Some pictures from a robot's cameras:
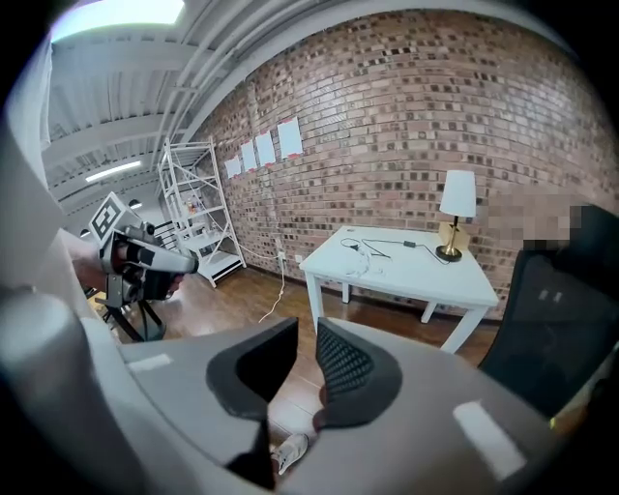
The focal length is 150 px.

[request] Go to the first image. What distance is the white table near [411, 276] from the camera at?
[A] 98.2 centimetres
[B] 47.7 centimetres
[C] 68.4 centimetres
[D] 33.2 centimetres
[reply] B
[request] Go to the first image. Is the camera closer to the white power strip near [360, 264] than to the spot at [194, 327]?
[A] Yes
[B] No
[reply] A
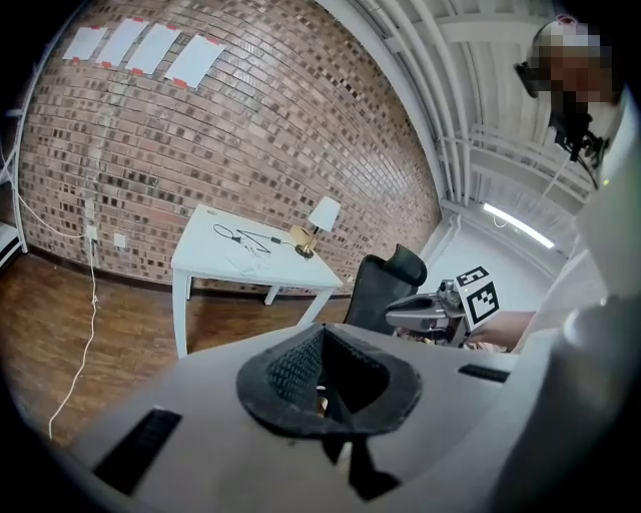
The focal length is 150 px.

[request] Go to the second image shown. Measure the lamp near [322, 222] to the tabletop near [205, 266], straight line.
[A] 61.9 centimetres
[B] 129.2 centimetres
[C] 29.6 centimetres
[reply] A
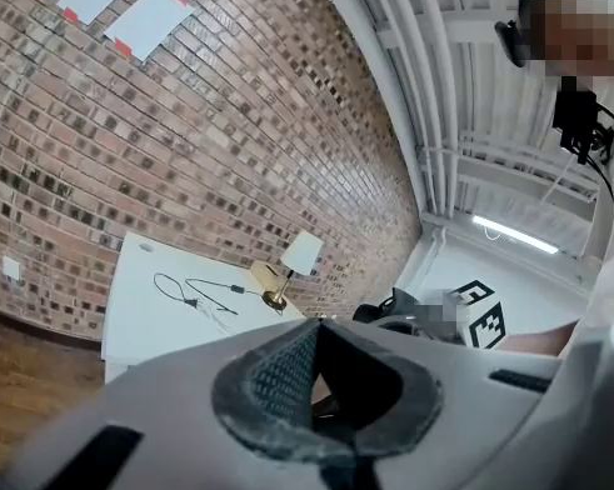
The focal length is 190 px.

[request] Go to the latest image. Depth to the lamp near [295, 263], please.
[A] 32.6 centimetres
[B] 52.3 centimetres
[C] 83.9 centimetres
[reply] C
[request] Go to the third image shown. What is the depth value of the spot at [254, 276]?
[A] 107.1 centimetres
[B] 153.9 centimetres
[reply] A
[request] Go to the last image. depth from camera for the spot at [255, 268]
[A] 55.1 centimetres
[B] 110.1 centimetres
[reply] B
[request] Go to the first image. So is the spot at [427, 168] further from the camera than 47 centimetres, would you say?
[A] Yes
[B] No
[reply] A
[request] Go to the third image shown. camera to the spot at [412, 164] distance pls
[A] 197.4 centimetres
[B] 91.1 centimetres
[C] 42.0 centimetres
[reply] A
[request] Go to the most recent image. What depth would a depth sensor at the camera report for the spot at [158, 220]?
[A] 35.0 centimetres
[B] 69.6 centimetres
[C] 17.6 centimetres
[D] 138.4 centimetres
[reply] B
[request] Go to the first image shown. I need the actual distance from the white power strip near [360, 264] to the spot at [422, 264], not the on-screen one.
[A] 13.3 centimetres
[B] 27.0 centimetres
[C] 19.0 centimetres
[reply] B
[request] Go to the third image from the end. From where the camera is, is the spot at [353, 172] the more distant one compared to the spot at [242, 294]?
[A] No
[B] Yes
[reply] A
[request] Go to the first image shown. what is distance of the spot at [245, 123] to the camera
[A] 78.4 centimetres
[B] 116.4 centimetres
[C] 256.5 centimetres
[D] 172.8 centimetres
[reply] B
